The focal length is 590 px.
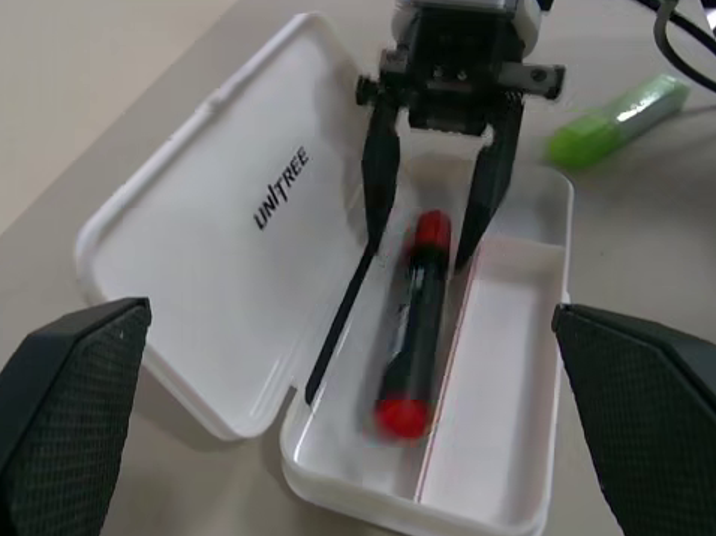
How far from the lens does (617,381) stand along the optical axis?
0.279 ft

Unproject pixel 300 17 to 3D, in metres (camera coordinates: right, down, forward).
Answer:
(-0.026, -0.113, 0.268)

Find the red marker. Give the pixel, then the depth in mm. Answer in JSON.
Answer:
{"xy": [412, 327], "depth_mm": 232}

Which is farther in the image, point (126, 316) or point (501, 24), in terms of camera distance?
point (501, 24)

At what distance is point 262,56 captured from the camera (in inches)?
9.49

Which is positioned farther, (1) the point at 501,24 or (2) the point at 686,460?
(1) the point at 501,24

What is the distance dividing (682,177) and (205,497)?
28.9 centimetres

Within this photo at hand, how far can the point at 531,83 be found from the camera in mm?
244

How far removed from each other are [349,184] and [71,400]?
0.224 m

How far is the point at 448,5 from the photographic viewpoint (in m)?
0.224

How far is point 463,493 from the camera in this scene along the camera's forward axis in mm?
195

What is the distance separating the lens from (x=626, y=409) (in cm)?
8.2

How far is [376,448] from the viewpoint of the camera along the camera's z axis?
207mm

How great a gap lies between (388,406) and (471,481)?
3.6 cm

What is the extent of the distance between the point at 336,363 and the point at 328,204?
74 mm

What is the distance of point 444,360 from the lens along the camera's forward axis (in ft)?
0.780

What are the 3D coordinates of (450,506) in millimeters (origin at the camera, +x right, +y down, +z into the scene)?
(29, 77, 191)

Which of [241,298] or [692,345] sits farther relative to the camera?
[241,298]
